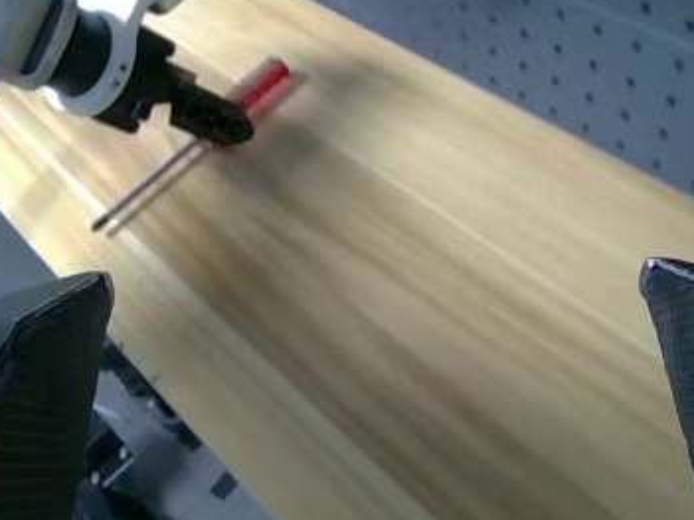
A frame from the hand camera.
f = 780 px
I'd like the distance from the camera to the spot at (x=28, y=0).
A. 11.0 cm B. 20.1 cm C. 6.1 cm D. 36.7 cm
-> D
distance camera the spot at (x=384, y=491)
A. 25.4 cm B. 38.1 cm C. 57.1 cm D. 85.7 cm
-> B
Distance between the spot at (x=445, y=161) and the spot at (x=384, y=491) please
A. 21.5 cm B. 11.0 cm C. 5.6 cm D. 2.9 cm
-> A
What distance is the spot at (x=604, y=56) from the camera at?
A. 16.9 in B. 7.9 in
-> A
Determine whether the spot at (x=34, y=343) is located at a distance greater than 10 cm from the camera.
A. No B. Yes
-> A
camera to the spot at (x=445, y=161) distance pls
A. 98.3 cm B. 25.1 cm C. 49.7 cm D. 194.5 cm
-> C
